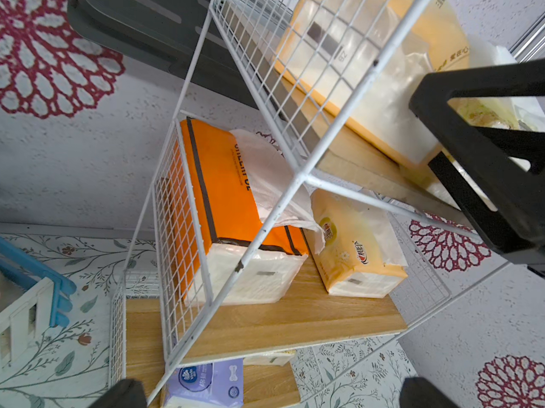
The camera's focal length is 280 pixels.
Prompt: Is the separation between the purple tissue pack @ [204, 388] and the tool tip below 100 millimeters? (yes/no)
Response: no

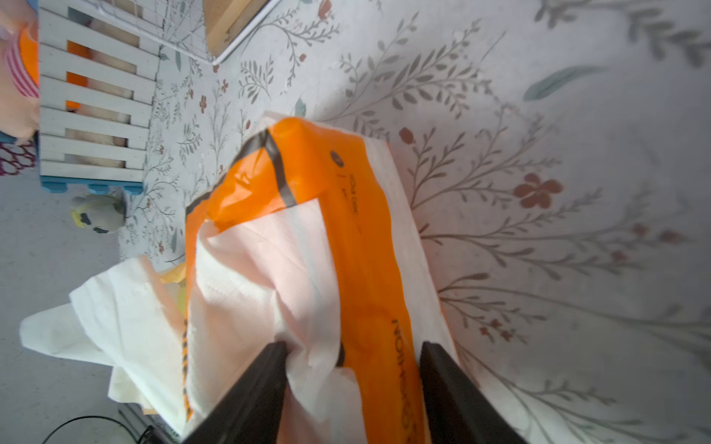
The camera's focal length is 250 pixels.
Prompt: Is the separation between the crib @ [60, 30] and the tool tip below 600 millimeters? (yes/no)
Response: yes

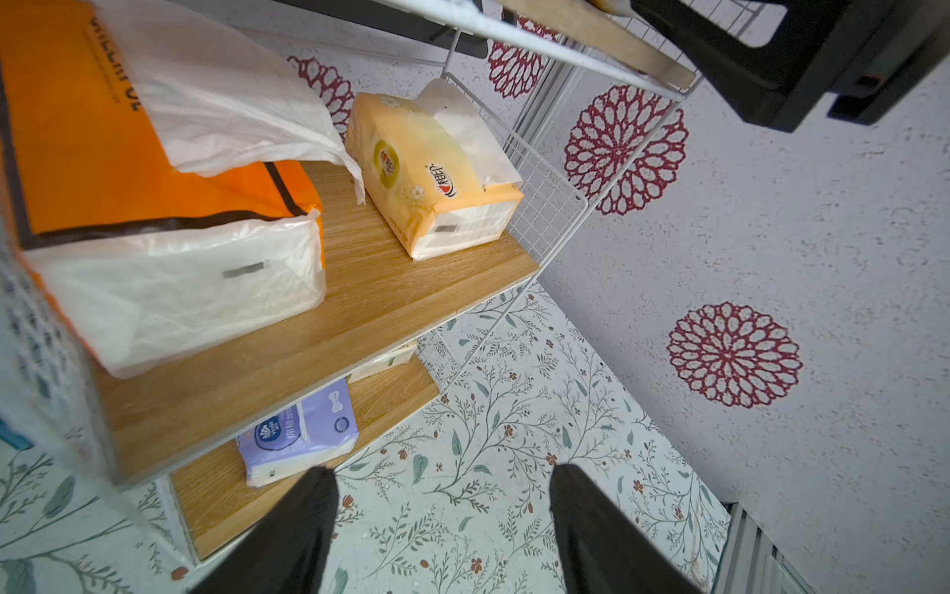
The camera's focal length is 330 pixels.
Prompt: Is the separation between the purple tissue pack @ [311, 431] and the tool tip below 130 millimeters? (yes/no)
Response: no

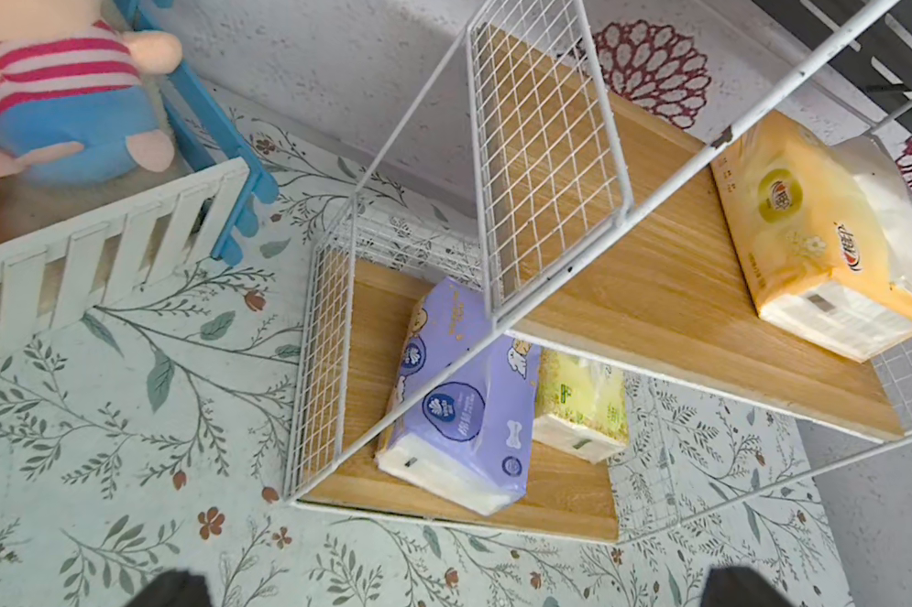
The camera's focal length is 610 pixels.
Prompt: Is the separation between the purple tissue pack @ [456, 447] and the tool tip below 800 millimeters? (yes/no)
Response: yes

